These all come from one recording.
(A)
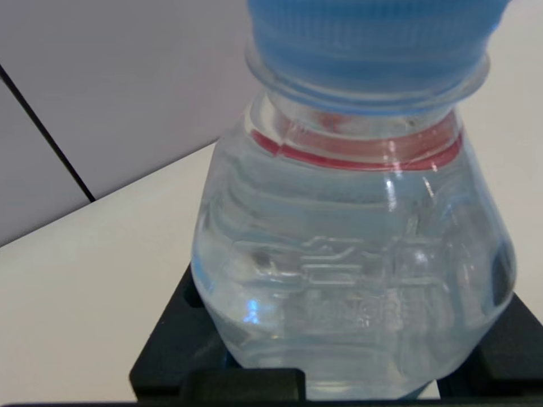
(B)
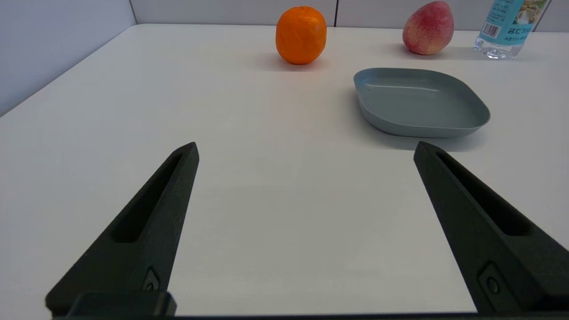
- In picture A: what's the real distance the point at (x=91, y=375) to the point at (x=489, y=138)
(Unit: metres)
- around 0.342 m
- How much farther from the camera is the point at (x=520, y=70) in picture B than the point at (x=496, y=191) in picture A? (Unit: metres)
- 0.175 m
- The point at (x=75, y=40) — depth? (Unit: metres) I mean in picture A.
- around 0.231 m
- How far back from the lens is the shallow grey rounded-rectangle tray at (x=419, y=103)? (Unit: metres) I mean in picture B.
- around 0.343 m
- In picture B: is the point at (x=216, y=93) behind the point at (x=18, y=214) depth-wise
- yes
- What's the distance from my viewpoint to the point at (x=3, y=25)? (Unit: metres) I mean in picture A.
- around 0.210 m
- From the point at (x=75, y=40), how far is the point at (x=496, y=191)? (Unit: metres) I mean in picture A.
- around 0.301 m
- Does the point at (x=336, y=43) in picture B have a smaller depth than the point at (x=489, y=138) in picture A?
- no
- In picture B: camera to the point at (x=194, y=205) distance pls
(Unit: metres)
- around 0.224 m
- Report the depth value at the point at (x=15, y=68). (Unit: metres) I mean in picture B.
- around 0.339 m
